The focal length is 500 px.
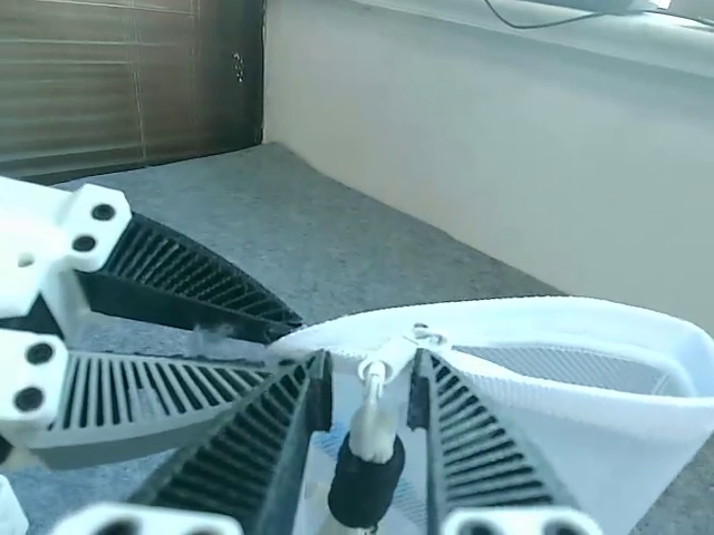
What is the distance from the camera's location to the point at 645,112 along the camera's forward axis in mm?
438

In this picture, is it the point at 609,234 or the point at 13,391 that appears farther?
the point at 609,234

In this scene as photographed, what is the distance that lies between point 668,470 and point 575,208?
1.292 feet

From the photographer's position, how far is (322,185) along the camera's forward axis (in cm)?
69.1

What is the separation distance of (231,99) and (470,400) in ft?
2.45

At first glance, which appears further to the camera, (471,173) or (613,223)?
(471,173)

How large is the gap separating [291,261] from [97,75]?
1.223ft

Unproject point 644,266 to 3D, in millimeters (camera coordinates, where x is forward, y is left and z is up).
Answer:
(487, -264, 1)

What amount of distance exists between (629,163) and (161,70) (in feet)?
1.93

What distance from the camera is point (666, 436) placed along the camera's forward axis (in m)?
0.14

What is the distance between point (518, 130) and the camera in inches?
20.54

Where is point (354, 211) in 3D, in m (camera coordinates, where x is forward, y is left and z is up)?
(0.639, 0.020, 0.072)

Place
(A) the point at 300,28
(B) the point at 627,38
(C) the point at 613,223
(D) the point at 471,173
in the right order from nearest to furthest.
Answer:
(B) the point at 627,38, (C) the point at 613,223, (D) the point at 471,173, (A) the point at 300,28

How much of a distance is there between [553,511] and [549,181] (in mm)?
486

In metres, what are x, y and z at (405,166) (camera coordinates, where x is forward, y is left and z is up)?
(0.642, -0.045, 0.130)

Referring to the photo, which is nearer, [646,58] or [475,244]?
[646,58]

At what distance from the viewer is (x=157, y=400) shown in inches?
4.84

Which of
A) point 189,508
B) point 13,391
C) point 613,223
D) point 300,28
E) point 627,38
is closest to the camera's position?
point 189,508

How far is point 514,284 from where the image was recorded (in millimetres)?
538

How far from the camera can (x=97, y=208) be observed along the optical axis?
138 millimetres

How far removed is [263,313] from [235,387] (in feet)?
0.09

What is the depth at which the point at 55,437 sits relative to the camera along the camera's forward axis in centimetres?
10.9

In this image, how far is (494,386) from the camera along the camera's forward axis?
0.450ft
